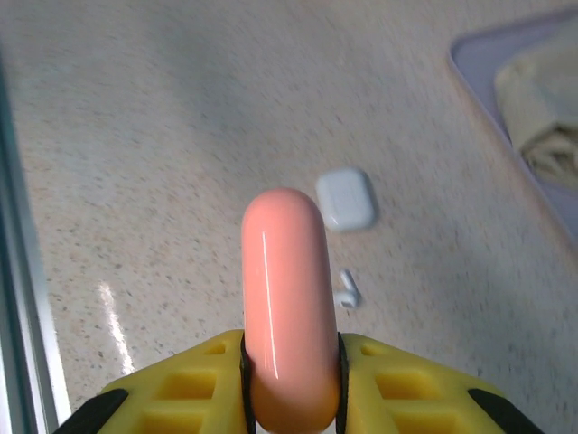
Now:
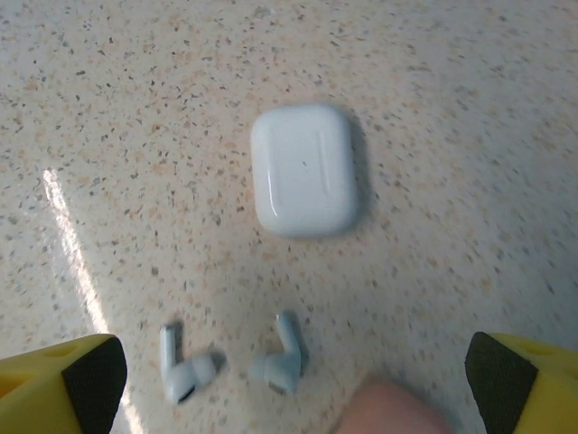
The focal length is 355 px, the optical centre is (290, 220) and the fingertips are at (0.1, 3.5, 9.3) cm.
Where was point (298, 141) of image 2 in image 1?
[340, 185]
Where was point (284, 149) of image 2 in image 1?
[334, 190]
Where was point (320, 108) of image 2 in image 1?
[348, 170]
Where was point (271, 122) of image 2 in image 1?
[326, 179]
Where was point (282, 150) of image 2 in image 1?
[333, 190]
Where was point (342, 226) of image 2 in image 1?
[367, 221]
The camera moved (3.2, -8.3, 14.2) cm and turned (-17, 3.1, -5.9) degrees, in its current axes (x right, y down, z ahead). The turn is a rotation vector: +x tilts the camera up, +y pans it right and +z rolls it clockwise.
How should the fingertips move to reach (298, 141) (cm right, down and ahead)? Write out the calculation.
Match in image 1: (340, 185)
Lens distortion: small
Corrected for the turn = (340, 185) rotated by (17, -3.1, 5.9) degrees = (333, 78)
Shift in y = 78 − 141 = -63 px
Pixels from centre = 78 − 220 = -142 px
Depth = (focal length × move down − pixels from centre × move ahead) / shift = (355 × (-8.3) − (-142) × 14.2) / (-63) = (-2946.5 − (-2016.4)) / (-63) = -930.1 / (-63) = 14.8 cm
Right of the camera = (x − centre x) × depth / focal length = (298 − 290) × 14.8 / 355 = 0.3 cm
Down from the camera = (y − centre y) × depth / focal length = (141 − 220) × 14.8 / 355 = -3.3 cm
From the fingertips = (right, down, depth) − fingertips = (0.3, -3.3, 14.8) − (0.1, 3.5, 9.3) = (0.2, -6.8, 5.5) cm
Between the fingers? no
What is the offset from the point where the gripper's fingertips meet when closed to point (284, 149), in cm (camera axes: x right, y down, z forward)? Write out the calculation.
Match in image 1: (334, 190)
Lens distortion: small
Corrected for the turn = (334, 190) rotated by (17, -3.1, 5.9) degrees = (326, 83)
Shift in y = 83 − 149 = -66 px
Pixels from centre = 83 − 220 = -137 px
Depth = (focal length × move down − pixels from centre × move ahead) / shift = (355 × (-8.3) − (-137) × 14.2) / (-66) = (-2946.5 − (-1945.4)) / (-66) = -1001.1 / (-66) = 15.2 cm
Right of the camera = (x − centre x) × depth / focal length = (284 − 290) × 15.2 / 355 = -0.3 cm
Down from the camera = (y − centre y) × depth / focal length = (149 − 220) × 15.2 / 355 = -3.0 cm
From the fingertips = (right, down, depth) − fingertips = (-0.3, -3.0, 15.2) − (0.1, 3.5, 9.3) = (-0.4, -6.5, 5.9) cm
Between the fingers? no
